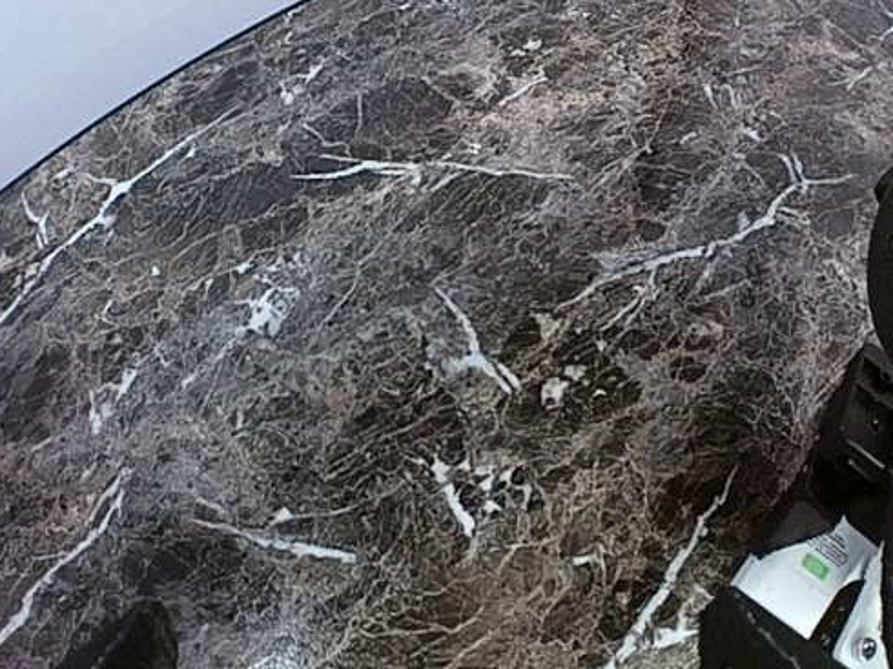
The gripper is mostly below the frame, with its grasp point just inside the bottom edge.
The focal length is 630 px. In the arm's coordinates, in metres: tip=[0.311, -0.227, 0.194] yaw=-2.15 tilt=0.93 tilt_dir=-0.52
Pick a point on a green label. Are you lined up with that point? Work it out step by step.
Green label: at (811, 564)
Where the gripper would land, going straight down: (472, 630)
Gap right in the picture ≈ 0.154 m
Gap up in the picture ≈ 0.011 m
Picture right, in the arm's axes = (cos(yaw), sin(yaw)) = (cos(-2.15), sin(-2.15)) = (-0.547, -0.837)
Picture up, in the arm's axes = (-sin(yaw), cos(yaw)) = (0.837, -0.547)
Move = gap right × picture right + gap up × picture up = 0.154 × (-0.547, -0.837) + 0.011 × (0.837, -0.547) = (-0.075, -0.135) m
New position = tip + move = (0.311, -0.227) + (-0.075, -0.135) = (0.236, -0.362) m
Distance to move = √((-0.075)² + (-0.135)²) = 0.154 m
Lined up (within 0.02 m)? 0.154 ≥ 0.02, so no
